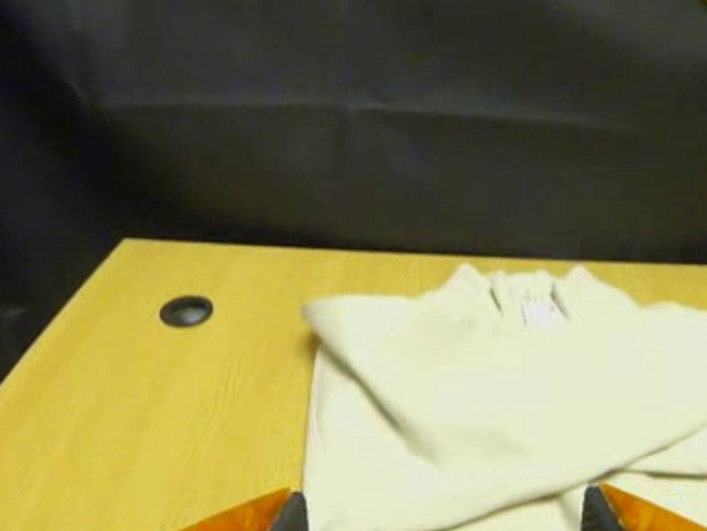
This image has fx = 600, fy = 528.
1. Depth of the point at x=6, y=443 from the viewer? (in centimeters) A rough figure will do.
Close to 39 cm.
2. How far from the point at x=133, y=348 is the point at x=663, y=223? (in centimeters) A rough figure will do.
My estimate is 59 cm.
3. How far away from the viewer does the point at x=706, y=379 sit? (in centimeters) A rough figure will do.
That's 41 cm.
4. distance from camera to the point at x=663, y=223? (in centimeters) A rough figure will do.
Maybe 61 cm.
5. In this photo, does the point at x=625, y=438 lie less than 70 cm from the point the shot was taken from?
Yes
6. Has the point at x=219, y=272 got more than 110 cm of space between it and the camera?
No
